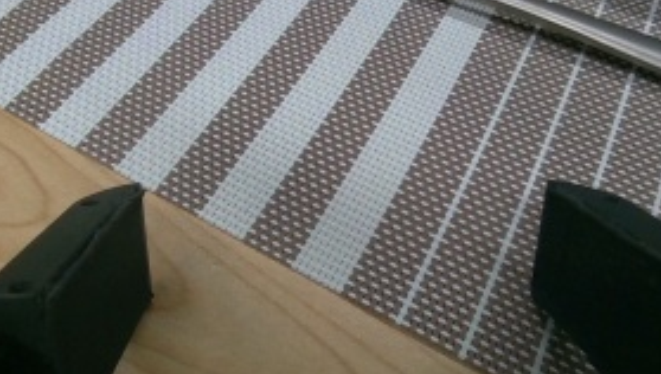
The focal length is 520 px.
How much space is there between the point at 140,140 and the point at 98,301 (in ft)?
0.185

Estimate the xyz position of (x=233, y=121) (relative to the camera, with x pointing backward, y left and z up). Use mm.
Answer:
(-120, 23, 15)

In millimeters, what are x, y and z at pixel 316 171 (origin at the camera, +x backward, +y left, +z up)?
(-115, 3, 3)

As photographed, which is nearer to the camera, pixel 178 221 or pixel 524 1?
pixel 178 221

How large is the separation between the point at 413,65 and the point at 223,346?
3.20 inches

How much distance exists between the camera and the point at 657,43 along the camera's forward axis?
132mm

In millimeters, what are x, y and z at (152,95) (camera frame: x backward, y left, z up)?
(-122, 43, 22)

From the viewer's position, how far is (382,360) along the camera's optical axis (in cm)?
9.7

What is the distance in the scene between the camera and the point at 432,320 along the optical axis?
0.101 metres

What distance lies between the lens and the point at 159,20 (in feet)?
0.441

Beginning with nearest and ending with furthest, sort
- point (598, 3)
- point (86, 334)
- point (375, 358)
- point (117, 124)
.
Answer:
point (86, 334) < point (375, 358) < point (117, 124) < point (598, 3)

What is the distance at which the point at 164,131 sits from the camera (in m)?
0.118

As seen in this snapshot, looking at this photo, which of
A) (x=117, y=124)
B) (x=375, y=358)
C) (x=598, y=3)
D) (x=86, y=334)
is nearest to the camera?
(x=86, y=334)

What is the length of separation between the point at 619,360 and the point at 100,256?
2.85 inches

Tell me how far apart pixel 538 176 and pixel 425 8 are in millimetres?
56

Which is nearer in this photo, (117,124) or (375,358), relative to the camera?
(375,358)

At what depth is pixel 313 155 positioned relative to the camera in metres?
0.117

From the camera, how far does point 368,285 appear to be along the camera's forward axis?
0.340ft

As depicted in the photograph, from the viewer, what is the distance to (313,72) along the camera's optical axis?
128 mm

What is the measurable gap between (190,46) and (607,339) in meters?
0.110

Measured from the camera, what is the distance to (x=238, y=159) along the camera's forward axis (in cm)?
11.5

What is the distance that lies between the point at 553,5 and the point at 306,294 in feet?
0.320
